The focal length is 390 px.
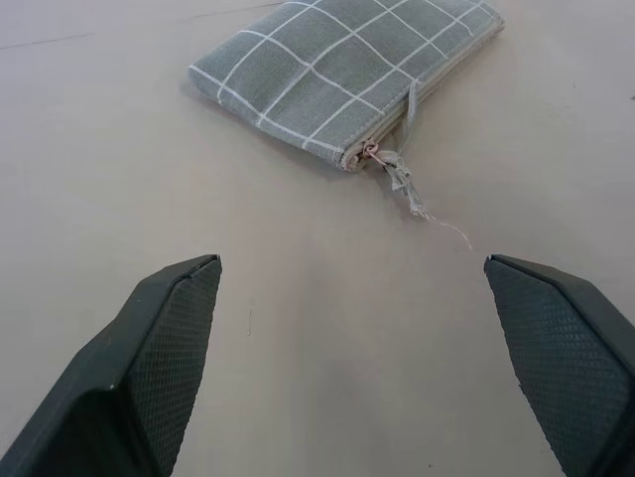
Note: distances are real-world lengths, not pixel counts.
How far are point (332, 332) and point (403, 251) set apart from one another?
49 millimetres

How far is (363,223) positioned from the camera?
0.582 ft

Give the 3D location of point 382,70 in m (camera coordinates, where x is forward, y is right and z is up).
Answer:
(0.233, 0.039, 0.103)

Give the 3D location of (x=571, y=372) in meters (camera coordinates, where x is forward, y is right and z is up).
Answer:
(0.068, 0.045, -0.023)

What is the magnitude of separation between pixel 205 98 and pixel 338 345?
161 millimetres

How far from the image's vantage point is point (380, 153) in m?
0.200

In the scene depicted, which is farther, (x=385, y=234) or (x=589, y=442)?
(x=385, y=234)

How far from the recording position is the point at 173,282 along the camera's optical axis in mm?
74

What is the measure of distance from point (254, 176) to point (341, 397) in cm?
11.3

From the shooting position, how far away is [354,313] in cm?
15.1

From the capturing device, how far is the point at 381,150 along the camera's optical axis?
0.203 m

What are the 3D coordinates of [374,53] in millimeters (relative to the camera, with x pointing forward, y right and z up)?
(241, 36, 117)

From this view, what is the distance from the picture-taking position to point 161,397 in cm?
6.5

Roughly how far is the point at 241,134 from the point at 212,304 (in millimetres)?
134

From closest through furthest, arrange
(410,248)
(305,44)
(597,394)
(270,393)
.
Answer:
1. (597,394)
2. (270,393)
3. (410,248)
4. (305,44)

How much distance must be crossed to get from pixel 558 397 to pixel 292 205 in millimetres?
133

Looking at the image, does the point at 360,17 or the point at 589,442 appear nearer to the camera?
the point at 589,442

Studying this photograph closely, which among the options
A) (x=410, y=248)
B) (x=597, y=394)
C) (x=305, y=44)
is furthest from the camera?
(x=305, y=44)

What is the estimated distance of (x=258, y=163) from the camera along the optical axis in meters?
0.197

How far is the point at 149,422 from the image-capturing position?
0.061 metres

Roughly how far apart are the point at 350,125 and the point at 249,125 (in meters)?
0.055

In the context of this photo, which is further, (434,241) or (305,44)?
(305,44)

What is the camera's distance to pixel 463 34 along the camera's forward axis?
0.264 metres
